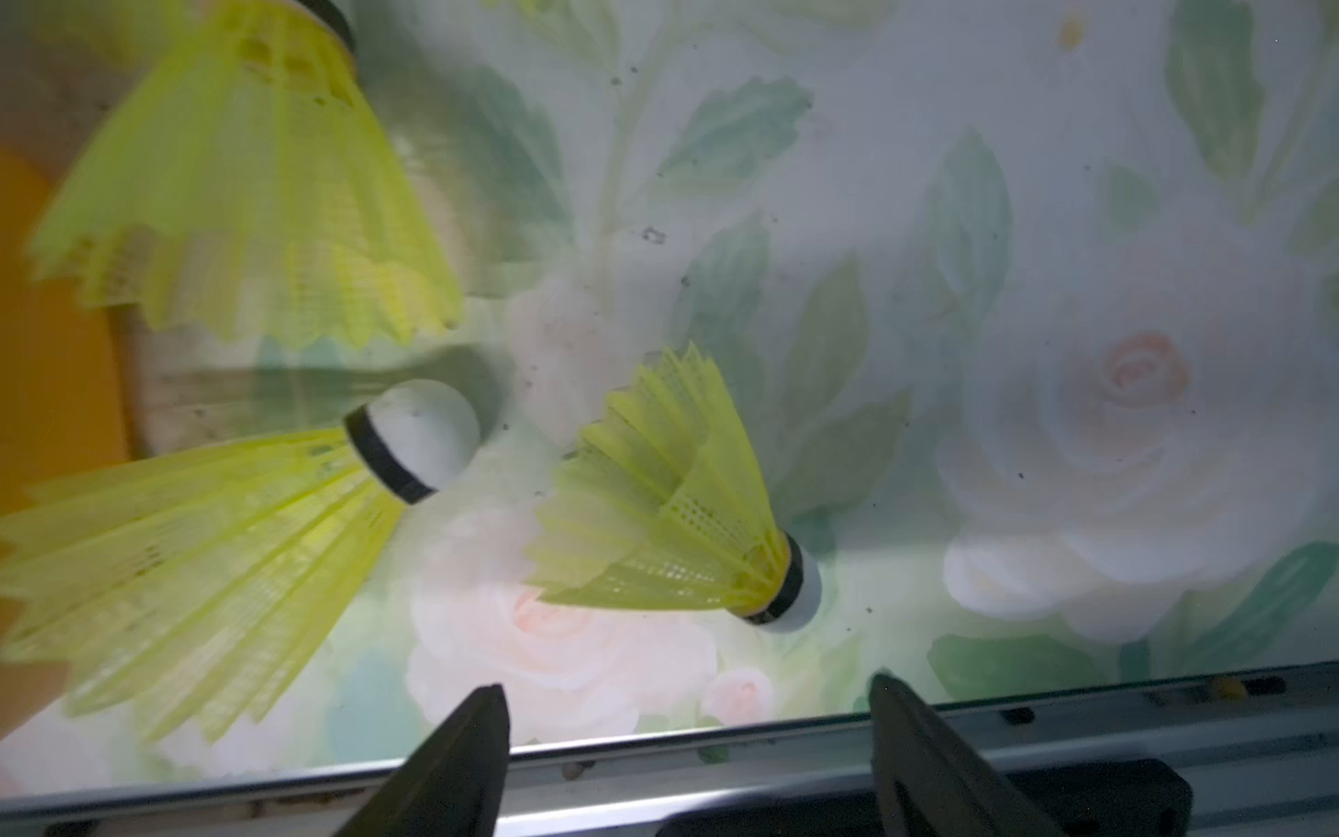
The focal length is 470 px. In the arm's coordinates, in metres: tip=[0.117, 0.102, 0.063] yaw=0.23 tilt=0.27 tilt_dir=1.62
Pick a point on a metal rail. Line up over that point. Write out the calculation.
Metal rail: pixel (1050, 731)
Where the gripper would land: (665, 565)
Offset right in the image ≈ 0.141 m
Offset up in the image ≈ -0.066 m
Image right, in the arm's axes = (cos(yaw), sin(yaw)) = (cos(0.23), sin(0.23)) = (0.974, 0.228)
Image up, in the arm's axes = (-sin(yaw), cos(yaw)) = (-0.228, 0.974)
Move = offset right × image right + offset up × image up = 0.141 × (0.974, 0.228) + (-0.066) × (-0.228, 0.974) = (0.152, -0.032) m
Goal = tip + move = (0.117, 0.102) + (0.152, -0.032) = (0.269, 0.070) m
Length of the move = √(0.152² + (-0.032)²) = 0.155 m
Lined up to begin with (within 0.02 m)? 0.155 ≥ 0.02, so no
